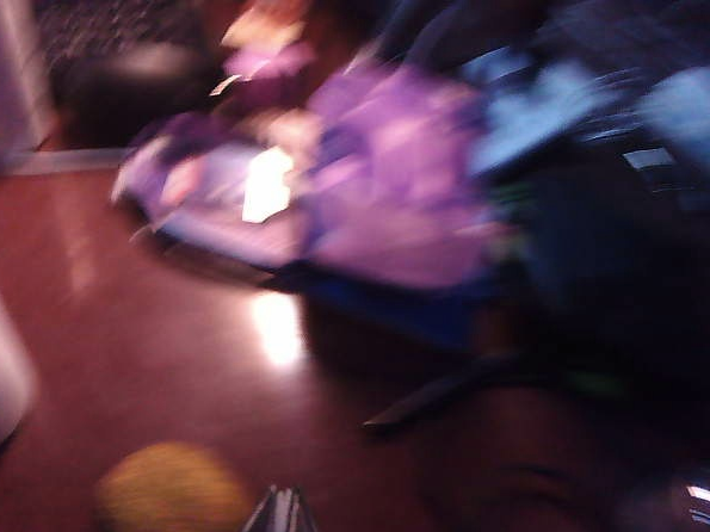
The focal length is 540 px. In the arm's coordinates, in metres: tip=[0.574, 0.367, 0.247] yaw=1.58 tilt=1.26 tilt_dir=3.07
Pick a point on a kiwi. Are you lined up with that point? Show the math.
Kiwi: at (173, 506)
Spot straight below the gripper: below the picture
Offset right in the picture ≈ -0.024 m
Offset up in the picture ≈ 0.035 m
Picture right, in the arm's axes = (cos(yaw), sin(yaw)) = (cos(1.58), sin(1.58)) = (-0.009, 1.000)
Picture up, in the arm's axes = (-sin(yaw), cos(yaw)) = (-1.000, -0.009)
Move = offset right * picture right + offset up * picture up = -0.024 * (-0.009, 1.000) + 0.035 * (-1.000, -0.009) = (-0.035, -0.024) m
Target = tip + move = (0.574, 0.367) + (-0.035, -0.024) = (0.539, 0.343) m
Length of the move = sqrt((-0.035)^2 + (-0.024)^2) = 0.042 m
Lined up (within 0.02 m)? 0.042 >= 0.02, so no
